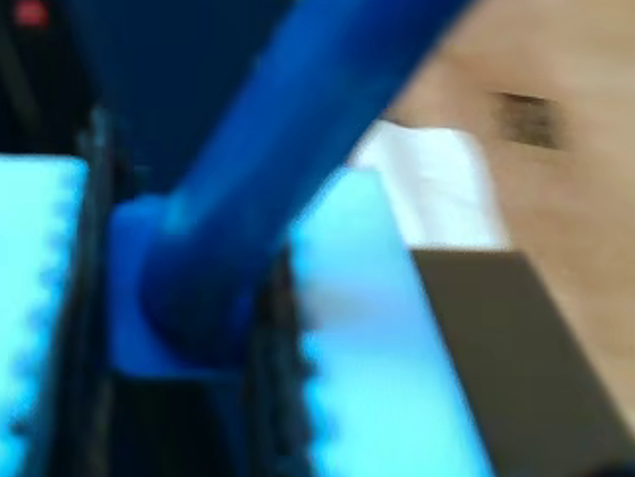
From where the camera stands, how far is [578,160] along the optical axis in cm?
37.5

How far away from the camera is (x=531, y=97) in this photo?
1.171 feet

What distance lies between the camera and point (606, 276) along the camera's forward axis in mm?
403

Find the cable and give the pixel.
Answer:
(395, 4)

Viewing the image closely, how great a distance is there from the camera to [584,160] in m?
0.375

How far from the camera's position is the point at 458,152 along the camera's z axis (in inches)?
15.59
